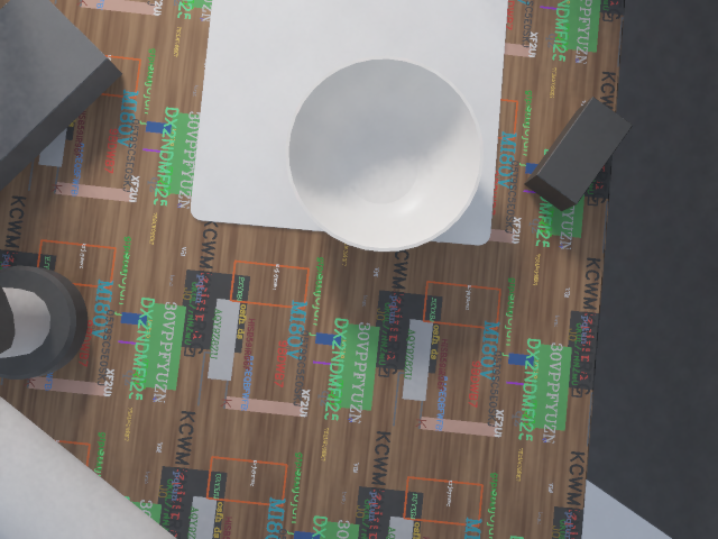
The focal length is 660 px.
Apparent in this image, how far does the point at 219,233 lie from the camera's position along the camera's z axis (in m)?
0.639

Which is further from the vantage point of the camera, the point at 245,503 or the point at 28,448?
the point at 245,503

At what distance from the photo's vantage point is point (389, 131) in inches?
25.29

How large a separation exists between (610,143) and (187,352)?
44.2 centimetres

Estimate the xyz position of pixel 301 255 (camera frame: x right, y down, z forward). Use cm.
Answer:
(-5.6, -1.4, 63.9)

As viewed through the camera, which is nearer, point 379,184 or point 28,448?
point 28,448

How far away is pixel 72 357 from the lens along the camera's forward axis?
621 mm

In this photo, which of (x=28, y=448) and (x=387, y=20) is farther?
(x=387, y=20)

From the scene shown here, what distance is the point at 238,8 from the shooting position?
652 millimetres

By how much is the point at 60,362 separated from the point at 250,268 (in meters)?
0.191

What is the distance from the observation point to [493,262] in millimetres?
642

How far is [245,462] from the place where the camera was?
0.625 metres

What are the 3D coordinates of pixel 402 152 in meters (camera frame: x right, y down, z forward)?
(0.042, -0.114, 0.642)

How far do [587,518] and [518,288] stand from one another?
0.839m

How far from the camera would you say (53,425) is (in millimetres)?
623

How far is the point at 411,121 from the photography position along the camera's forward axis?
63.7cm

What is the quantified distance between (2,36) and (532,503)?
0.659m
